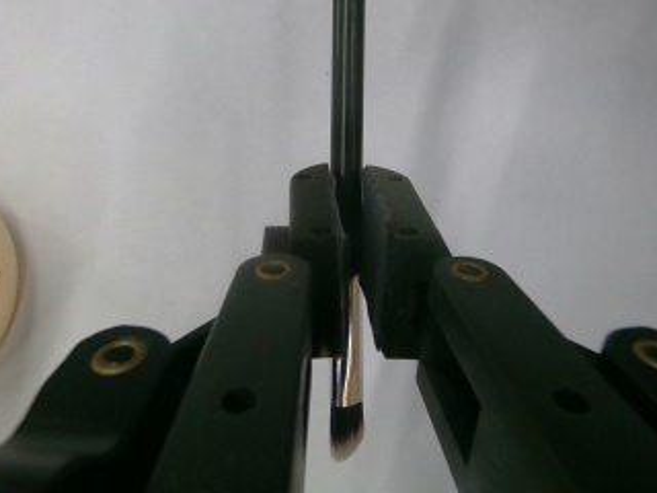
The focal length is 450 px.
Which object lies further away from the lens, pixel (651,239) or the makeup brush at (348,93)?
pixel (651,239)
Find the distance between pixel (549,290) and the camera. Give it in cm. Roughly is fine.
16
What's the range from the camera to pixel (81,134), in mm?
214
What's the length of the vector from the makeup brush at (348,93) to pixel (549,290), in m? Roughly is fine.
0.11
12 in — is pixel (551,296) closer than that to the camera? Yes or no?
yes
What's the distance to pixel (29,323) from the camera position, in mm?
200
